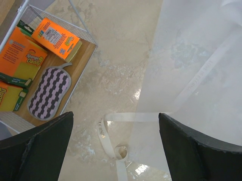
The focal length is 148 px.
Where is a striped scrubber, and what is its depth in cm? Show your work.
Location: (49, 92)
Edge pixels: (36, 118), (64, 63)
Apparent span = sqrt((64 - 36)**2 + (118 - 63)**2) = 62 px
Real span ~ 17.0 cm
Distance = focal length * real span / apparent span = 148 * 17.0 / 62 = 40.6 cm
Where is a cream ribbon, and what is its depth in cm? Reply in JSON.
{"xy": [105, 141], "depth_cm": 39.9}
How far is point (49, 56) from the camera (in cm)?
44.2
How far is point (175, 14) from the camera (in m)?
0.435
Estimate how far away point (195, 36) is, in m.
0.419
